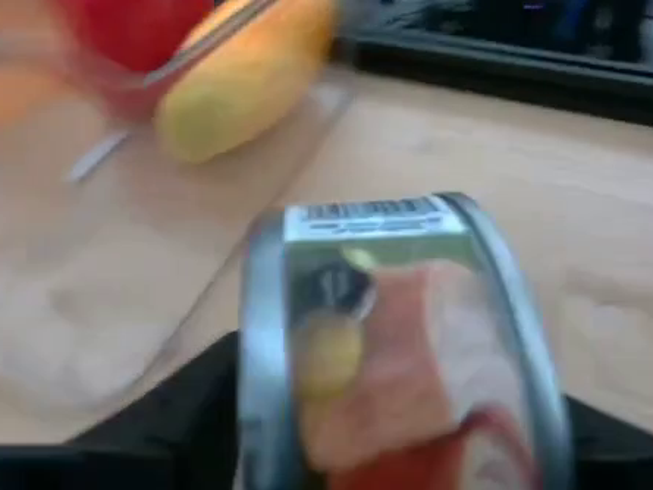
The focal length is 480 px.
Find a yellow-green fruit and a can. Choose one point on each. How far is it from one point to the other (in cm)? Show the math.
Yellow-green fruit: pixel (241, 90), depth ≈ 20.4 cm
Can: pixel (407, 432), depth ≈ 6.5 cm
Difference across the image ≈ 10.5 cm
Depth difference = 20.4 - 6.5 = 13.9 cm
Straight-line distance = √(difference across the image² + depth difference²) = √(10.5² + 13.9²) = 17.4 cm
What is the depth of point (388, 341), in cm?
7.1
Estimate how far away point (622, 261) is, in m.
0.183
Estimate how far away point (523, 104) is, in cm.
26.1
